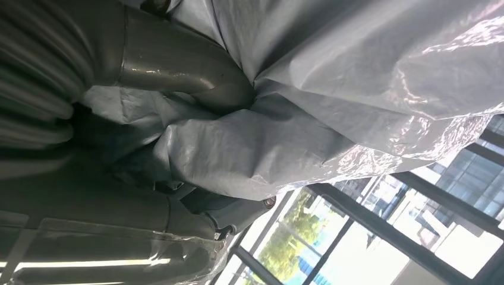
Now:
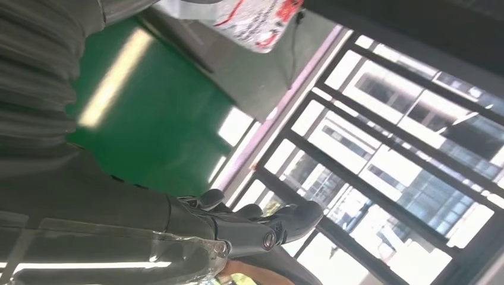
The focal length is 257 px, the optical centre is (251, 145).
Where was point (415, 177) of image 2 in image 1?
[455, 156]
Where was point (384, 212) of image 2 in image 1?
[422, 196]
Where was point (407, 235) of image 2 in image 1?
[450, 219]
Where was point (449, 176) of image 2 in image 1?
[494, 153]
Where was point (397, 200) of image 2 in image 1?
[436, 183]
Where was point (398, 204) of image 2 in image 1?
[437, 187]
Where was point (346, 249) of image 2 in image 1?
[384, 236]
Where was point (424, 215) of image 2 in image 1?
[468, 197]
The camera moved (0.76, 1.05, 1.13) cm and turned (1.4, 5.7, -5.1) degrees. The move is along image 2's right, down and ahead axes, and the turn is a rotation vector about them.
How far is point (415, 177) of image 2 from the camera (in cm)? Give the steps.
Match in image 1: (455, 156)
Lens distortion: small
With the camera's turn undone = (455, 156) rotated by (-1.4, -5.7, 5.1) degrees = (415, 177)
Disparity in x = 415 - 415 = 0 px, too small to triangulate
Depth by eye: about 232.1 cm
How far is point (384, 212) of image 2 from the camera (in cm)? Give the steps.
Match in image 1: (422, 196)
Lens distortion: small
With the camera's turn undone = (422, 196) rotated by (-1.4, -5.7, 5.1) degrees = (383, 213)
Disparity in x = 383 - 384 = -1 px, too small to triangulate
Depth by eye: about 231.5 cm
